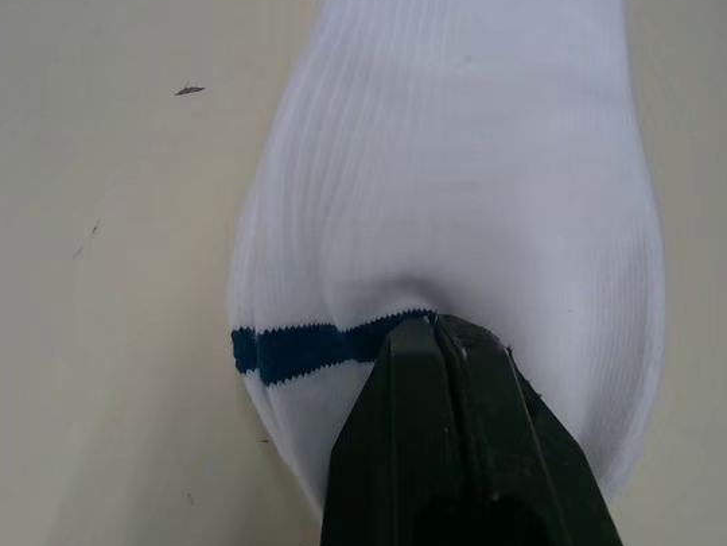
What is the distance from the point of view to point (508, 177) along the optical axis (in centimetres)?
10.7

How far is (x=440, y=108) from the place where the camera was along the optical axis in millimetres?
113

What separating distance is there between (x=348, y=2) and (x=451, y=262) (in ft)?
0.224

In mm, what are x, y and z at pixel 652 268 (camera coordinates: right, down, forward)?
(56, -1, 100)

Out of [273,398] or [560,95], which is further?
[560,95]

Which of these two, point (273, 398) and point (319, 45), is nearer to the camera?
point (273, 398)

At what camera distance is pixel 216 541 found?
0.298 feet

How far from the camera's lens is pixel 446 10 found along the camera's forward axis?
12.4 cm

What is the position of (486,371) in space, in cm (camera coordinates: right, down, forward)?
(1.6, 1.3, 7.0)

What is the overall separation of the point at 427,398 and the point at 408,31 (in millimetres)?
89

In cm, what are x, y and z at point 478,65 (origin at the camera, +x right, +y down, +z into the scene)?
(2.6, -4.7, 11.9)

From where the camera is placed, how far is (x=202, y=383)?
0.308 feet

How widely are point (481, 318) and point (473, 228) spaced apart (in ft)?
0.059

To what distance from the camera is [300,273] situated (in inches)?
3.64

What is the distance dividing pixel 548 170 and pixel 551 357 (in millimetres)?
41

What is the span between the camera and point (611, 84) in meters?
0.120

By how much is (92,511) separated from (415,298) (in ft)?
0.228

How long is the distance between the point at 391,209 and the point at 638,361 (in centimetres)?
5.3

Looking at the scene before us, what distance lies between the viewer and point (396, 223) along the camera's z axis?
10.0 centimetres

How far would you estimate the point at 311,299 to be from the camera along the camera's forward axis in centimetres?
9.1
